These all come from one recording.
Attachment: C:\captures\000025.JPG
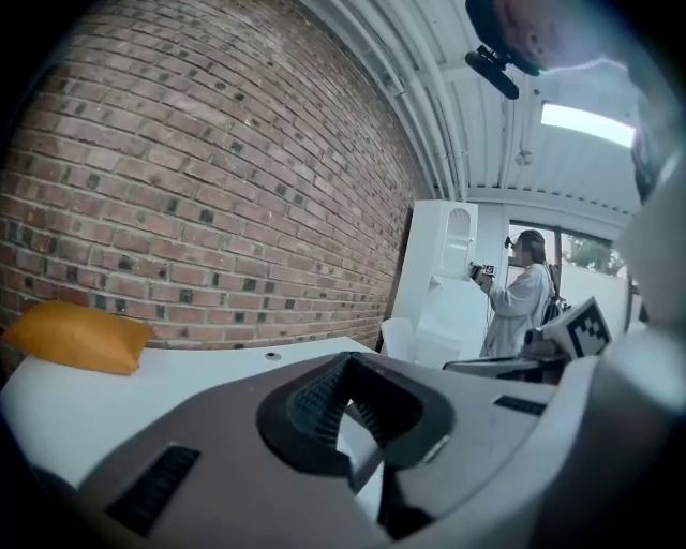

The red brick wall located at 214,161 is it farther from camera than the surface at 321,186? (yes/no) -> no
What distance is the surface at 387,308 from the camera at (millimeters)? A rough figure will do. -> 1372 mm
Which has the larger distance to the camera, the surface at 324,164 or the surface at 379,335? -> the surface at 379,335
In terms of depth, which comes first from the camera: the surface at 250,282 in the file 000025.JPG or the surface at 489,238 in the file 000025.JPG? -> the surface at 250,282 in the file 000025.JPG
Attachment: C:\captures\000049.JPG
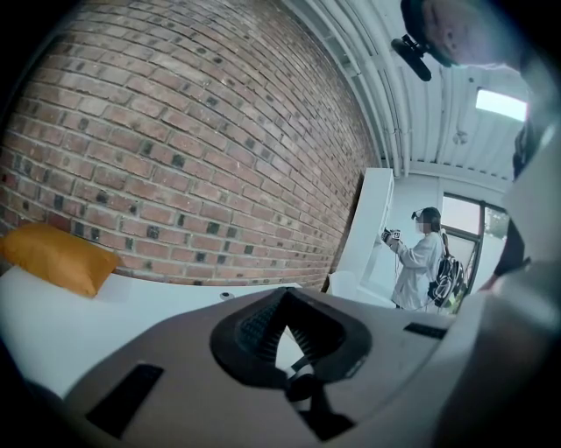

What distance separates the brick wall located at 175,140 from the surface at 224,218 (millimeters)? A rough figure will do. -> 310 mm
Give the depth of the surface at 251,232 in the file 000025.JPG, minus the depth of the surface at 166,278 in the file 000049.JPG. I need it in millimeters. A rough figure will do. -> 117 mm
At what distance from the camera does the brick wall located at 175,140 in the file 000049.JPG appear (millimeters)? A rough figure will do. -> 298 mm
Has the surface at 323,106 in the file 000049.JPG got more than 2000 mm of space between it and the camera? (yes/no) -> no
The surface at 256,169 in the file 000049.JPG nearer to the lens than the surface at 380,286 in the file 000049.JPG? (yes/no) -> yes
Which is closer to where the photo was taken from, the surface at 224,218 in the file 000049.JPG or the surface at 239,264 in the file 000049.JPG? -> the surface at 224,218 in the file 000049.JPG
